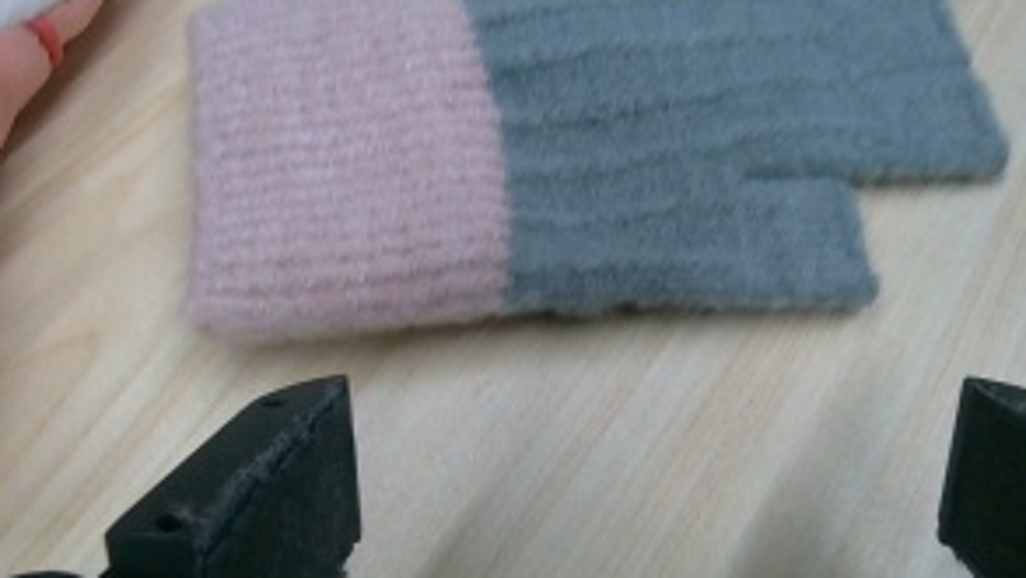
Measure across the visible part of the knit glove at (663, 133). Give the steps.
Actual size ~ 15.4 cm
Edges: (193, 159), (993, 115)
Size in the image = sqrt((993 - 193)**2 + (159 - 115)**2) = 801 px
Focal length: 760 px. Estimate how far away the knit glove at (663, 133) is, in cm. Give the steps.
Distance from the camera = focal length * actual size / size in the image = 760 * 15.4 / 801 = 14.6 cm
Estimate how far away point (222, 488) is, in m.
0.07
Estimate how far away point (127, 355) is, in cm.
13.7
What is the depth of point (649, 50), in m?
0.15
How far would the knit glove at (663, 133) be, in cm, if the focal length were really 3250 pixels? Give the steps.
Distance from the camera = focal length * actual size / size in the image = 3250 * 15.4 / 801 = 62.5 cm
